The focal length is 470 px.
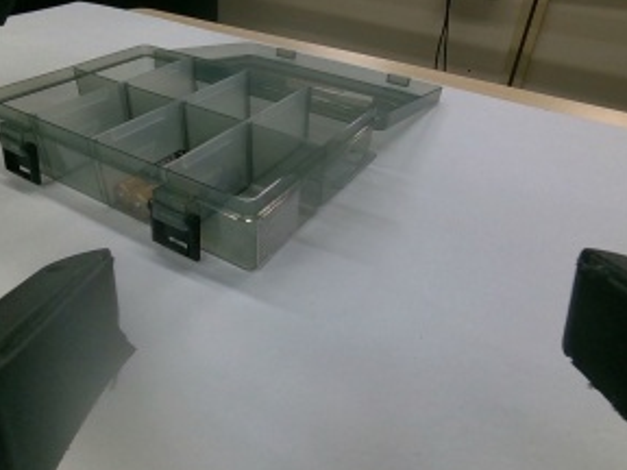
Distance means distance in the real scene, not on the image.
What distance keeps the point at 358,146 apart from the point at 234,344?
142 millimetres

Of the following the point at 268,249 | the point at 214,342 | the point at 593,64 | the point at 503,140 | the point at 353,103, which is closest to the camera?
the point at 214,342

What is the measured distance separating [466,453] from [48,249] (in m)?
0.200

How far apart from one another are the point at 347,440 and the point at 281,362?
0.038m

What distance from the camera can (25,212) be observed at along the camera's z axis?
9.65 inches

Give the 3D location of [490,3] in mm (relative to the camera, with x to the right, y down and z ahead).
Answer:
(511, -670, 1374)

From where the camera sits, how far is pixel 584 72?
54.27 inches

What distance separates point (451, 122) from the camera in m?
0.366

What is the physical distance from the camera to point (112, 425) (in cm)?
15.5

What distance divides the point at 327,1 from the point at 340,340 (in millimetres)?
1584

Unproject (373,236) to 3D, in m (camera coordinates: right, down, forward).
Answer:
(0.031, 0.001, 0.245)

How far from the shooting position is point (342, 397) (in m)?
0.169

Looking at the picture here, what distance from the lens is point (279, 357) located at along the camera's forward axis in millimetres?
181

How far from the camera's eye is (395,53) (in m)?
1.554

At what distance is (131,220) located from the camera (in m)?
0.244

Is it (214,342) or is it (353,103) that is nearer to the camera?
(214,342)

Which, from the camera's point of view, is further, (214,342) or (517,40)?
(517,40)

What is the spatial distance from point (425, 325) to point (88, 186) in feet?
0.610

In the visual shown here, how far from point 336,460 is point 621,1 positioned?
1532 mm

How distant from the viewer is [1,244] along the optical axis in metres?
0.223

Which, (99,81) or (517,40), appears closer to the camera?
(99,81)

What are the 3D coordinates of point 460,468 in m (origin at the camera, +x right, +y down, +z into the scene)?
(0.047, 0.074, 0.151)

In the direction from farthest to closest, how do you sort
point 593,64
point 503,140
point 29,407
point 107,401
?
1. point 593,64
2. point 503,140
3. point 107,401
4. point 29,407
